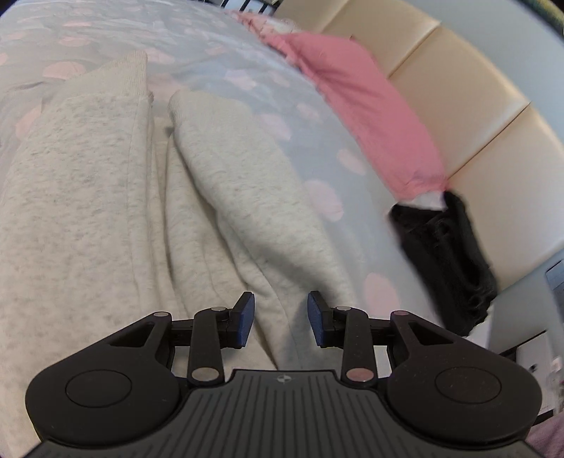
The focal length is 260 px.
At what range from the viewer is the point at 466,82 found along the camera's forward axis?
2.167 feet

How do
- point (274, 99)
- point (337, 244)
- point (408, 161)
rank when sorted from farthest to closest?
point (408, 161) → point (274, 99) → point (337, 244)

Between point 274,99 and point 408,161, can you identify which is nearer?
point 274,99

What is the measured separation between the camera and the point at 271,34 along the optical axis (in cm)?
79.8

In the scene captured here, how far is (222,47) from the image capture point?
525 mm

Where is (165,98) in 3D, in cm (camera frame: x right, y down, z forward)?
(-15.6, -17.8, 28.7)

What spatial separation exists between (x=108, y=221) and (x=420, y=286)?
1.327 feet

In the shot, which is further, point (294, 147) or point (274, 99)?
point (274, 99)

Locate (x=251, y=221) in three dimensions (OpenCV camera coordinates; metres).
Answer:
(-0.022, -0.009, 0.174)

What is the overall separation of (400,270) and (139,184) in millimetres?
346

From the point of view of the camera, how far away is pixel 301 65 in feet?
2.411

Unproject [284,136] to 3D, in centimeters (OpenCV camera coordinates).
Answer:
(0.1, -15.2, 39.3)

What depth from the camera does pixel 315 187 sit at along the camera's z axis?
0.352 metres

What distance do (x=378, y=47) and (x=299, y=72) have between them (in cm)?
47.4

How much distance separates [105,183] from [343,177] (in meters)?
0.361

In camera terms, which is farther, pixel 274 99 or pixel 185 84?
pixel 274 99

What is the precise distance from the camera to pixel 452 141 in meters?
0.763

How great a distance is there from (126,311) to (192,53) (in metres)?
0.525

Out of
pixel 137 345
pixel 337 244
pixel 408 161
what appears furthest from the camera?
pixel 408 161

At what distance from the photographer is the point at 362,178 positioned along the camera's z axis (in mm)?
470

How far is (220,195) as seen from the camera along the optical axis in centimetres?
17.2

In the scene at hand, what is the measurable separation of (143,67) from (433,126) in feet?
3.128

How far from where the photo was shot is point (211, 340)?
77 mm
